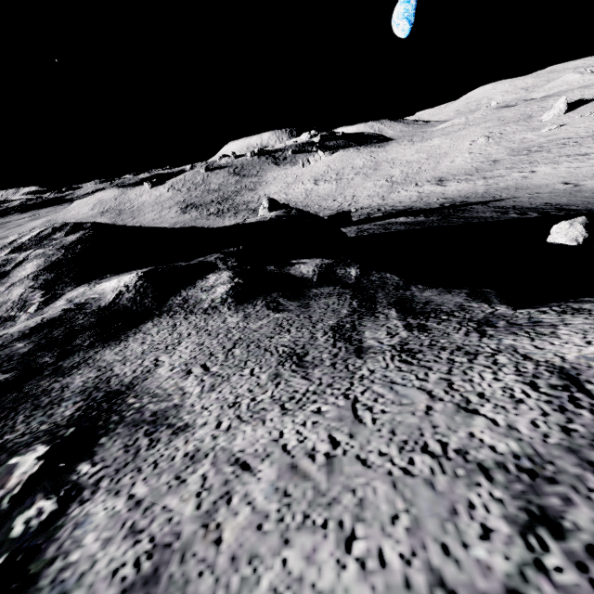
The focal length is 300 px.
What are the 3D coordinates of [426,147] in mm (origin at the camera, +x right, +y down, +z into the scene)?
(24440, -28294, 56062)

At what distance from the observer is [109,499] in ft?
3.58

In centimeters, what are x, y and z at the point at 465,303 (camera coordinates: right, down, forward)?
(126, 4, 221)

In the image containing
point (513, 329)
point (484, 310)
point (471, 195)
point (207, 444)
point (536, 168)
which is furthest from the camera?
point (536, 168)

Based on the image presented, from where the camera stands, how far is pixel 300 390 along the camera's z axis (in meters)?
1.48

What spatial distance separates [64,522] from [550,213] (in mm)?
18099

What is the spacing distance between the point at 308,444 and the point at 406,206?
27870 millimetres

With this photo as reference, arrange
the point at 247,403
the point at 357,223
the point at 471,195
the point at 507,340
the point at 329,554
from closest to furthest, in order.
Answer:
the point at 329,554 < the point at 247,403 < the point at 507,340 < the point at 357,223 < the point at 471,195

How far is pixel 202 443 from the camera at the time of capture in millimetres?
1267

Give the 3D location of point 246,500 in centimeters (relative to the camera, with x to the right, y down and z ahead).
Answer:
(-17, 67, 98)

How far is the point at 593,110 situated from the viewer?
39031mm

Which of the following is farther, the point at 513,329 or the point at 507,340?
the point at 513,329

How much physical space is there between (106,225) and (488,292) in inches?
270

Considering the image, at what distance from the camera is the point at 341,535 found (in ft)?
2.68

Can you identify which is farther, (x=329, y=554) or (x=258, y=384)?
(x=258, y=384)

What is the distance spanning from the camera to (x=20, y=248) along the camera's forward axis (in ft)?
17.5

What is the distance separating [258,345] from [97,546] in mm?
1235

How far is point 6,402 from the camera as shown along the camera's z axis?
184 cm

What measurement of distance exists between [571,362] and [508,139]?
184 feet

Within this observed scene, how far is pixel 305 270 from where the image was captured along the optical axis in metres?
3.60

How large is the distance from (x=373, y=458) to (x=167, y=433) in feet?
3.05

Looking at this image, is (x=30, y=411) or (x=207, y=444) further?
(x=30, y=411)

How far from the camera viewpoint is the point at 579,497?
2.56 ft
